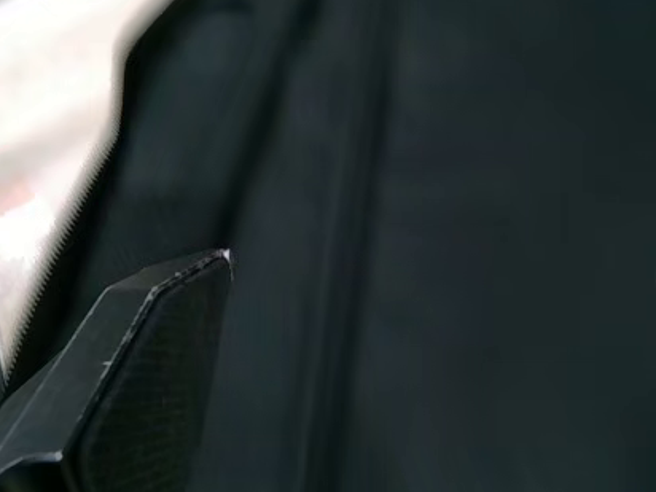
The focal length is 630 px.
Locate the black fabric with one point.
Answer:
(440, 123)

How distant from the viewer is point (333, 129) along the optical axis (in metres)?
0.259

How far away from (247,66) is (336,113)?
55 millimetres

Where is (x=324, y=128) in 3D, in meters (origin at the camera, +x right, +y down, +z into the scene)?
(-0.001, -0.049, 0.260)

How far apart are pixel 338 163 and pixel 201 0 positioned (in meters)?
0.134

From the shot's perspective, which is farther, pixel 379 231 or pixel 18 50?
pixel 18 50

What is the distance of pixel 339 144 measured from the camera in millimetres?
254

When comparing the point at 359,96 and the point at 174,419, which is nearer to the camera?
the point at 174,419

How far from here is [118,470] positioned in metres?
0.067

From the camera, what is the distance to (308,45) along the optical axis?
11.23 inches

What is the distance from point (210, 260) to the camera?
0.097 m

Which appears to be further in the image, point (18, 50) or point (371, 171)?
point (18, 50)

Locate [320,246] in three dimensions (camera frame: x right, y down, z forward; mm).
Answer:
(-2, 0, 230)

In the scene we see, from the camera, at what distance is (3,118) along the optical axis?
30.9cm

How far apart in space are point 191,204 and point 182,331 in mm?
181

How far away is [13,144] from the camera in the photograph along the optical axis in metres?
0.298

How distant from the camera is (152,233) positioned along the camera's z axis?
25.5 centimetres
